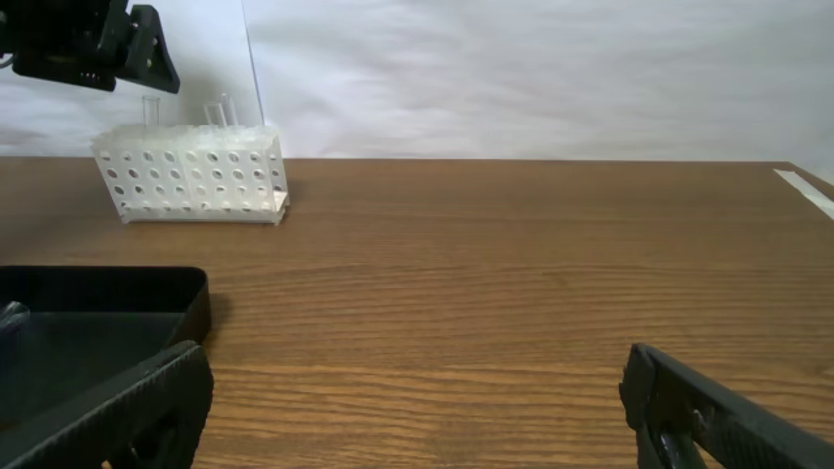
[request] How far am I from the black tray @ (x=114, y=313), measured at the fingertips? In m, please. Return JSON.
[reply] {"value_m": 0.352}
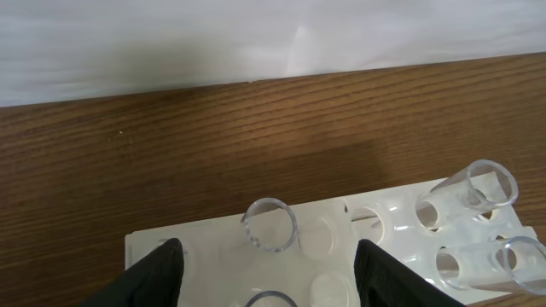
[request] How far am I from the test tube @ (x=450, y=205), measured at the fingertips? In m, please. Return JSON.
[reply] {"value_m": 0.093}
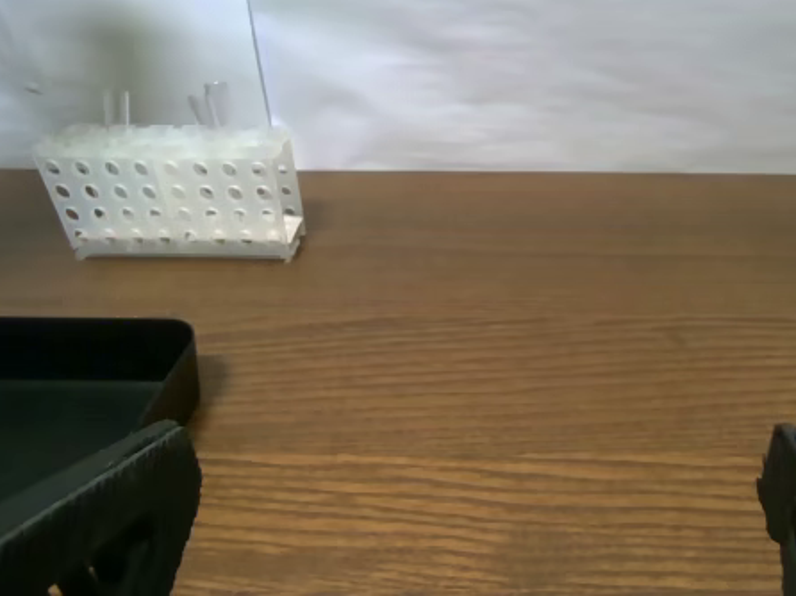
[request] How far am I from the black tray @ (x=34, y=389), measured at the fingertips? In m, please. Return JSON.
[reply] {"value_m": 0.360}
